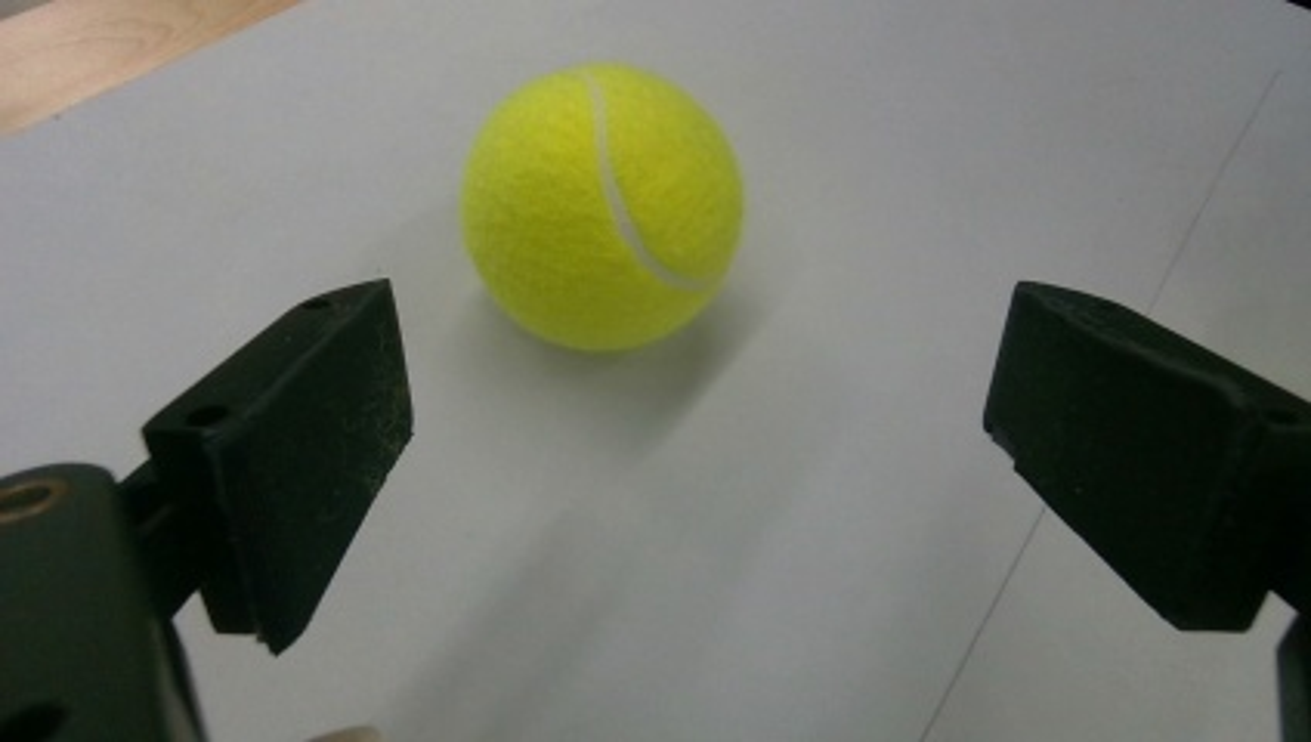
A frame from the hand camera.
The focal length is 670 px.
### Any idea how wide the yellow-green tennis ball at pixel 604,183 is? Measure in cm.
6.0cm

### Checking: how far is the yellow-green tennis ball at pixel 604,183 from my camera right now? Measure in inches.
5.1in

